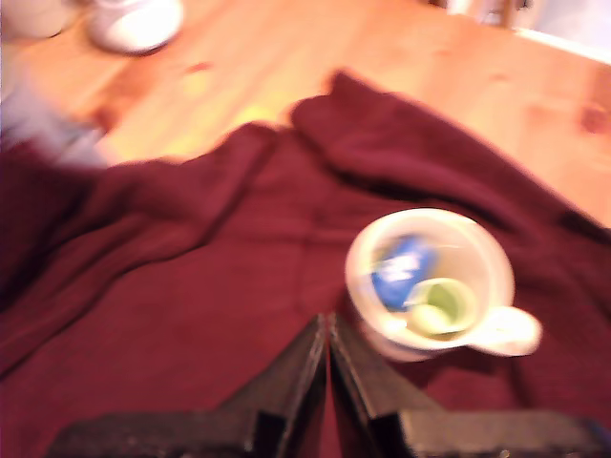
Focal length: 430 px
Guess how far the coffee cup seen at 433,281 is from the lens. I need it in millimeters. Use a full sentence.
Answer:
The coffee cup seen at 433,281 sits 261 mm from the camera.
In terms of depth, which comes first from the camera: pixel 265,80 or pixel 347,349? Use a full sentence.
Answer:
Between pixel 265,80 and pixel 347,349, the one more in the foreground is pixel 347,349.
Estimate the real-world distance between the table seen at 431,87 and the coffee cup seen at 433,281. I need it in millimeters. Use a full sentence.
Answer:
The 3D distance between the table seen at 431,87 and the coffee cup seen at 433,281 comes to 238 mm.
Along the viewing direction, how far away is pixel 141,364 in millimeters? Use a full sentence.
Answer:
Seen from the camera, pixel 141,364 lies at a depth of 297 mm.
